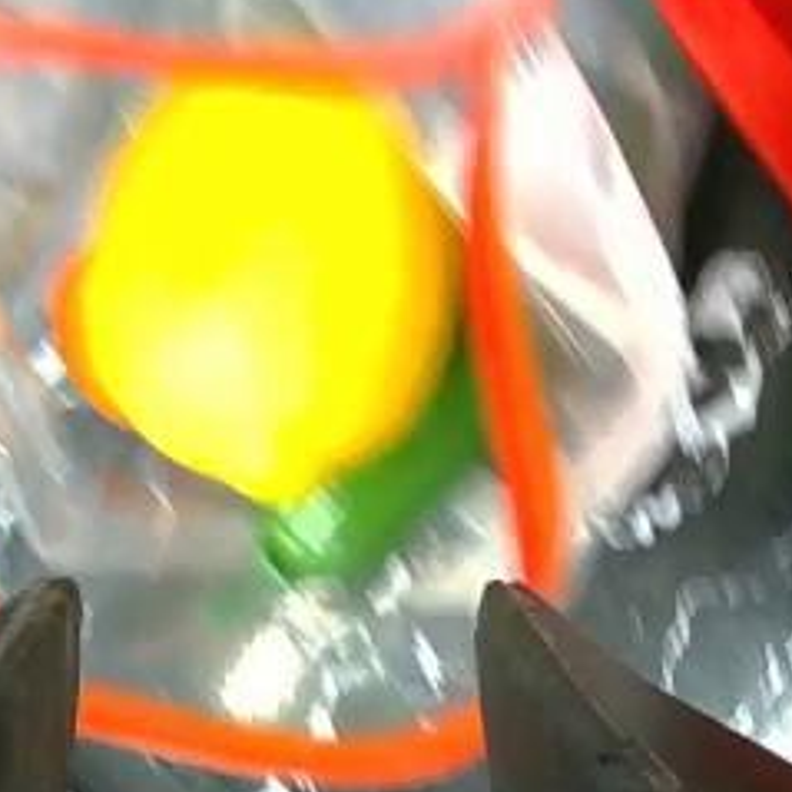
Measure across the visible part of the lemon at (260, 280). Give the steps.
Real size ≈ 6.6 cm
Opposite edges: (95, 229), (453, 340)
Size in pixels = √((453 - 95)² + (340 - 229)²) = 375 px
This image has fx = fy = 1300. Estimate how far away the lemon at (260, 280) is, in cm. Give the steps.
Distance = focal length × real size / size in pixels = 1300 × 6.6 / 375 = 22.9 cm
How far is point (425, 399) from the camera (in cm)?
24.0
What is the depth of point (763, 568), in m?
0.298
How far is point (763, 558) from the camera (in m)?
0.298
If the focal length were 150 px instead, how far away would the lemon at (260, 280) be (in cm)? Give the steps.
Distance = focal length × real size / size in pixels = 150 × 6.6 / 375 = 2.6 cm
